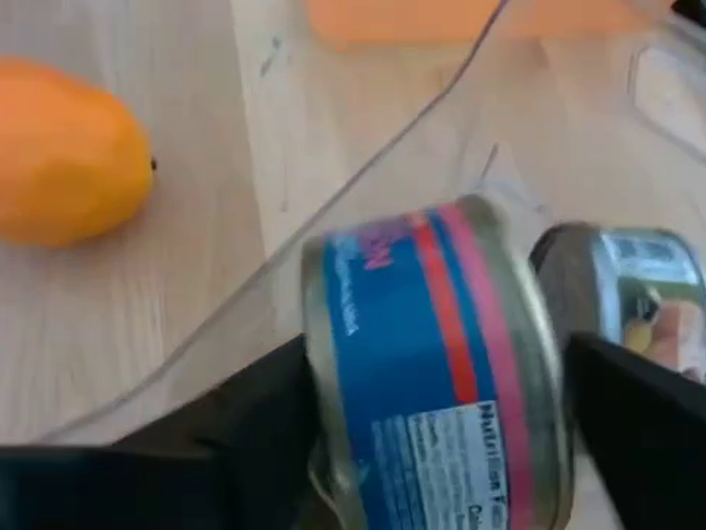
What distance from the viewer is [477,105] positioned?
275 millimetres

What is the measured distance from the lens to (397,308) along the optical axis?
0.09 m

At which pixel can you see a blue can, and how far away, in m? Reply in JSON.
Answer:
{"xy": [431, 361], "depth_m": 0.083}

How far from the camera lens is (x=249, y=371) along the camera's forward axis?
3.30 inches

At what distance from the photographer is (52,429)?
19.2 cm

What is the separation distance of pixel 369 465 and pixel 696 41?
1.223 feet

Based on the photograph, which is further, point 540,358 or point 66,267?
point 66,267

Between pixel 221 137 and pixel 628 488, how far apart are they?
0.778 ft

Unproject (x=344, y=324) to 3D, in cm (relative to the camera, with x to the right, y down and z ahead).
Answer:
(-0.1, 1.1, 8.8)

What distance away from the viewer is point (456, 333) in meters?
0.08

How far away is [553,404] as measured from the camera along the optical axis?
0.08m

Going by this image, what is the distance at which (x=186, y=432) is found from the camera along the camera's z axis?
63 mm

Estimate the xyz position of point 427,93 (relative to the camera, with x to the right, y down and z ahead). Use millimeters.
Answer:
(44, -101, 276)

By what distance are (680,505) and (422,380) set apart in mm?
42

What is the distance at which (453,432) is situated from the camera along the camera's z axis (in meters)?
0.08

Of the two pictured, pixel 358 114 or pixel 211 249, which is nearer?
pixel 211 249

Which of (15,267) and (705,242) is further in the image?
(705,242)

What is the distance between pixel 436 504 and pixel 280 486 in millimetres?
27
